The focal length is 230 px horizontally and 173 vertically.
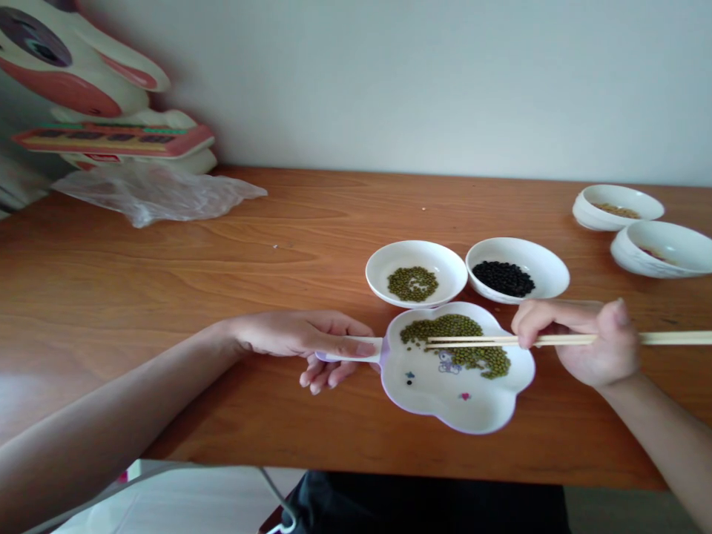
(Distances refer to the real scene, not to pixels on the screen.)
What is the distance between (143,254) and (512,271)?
21.41 inches

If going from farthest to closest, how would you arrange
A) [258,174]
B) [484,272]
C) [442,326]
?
[258,174], [484,272], [442,326]

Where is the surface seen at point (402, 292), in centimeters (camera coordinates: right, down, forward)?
(6.2, 4.3, 29.1)

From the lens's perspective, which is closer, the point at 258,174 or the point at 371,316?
the point at 371,316

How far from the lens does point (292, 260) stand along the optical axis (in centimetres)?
36.3

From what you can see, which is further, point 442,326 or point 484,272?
point 484,272

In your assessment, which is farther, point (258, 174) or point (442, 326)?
point (258, 174)

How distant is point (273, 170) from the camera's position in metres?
0.561

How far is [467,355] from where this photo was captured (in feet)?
0.759

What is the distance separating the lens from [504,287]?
0.269m

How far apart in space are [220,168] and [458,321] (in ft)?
2.185

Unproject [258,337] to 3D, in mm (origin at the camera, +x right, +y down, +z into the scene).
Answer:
(-80, 80, 213)

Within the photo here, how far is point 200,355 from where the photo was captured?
22.5 centimetres

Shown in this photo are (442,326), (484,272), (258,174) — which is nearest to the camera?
(442,326)

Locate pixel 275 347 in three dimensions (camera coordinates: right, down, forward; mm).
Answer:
(-65, 91, 209)

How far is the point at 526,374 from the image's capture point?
19.1 cm

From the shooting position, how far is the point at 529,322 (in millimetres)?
157

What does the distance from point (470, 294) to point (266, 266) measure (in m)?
0.292

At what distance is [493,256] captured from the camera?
0.978 ft

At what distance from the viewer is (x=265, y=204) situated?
0.466 metres

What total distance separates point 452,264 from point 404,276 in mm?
69

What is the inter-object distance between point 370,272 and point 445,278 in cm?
9.8

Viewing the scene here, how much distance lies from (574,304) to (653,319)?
231 millimetres
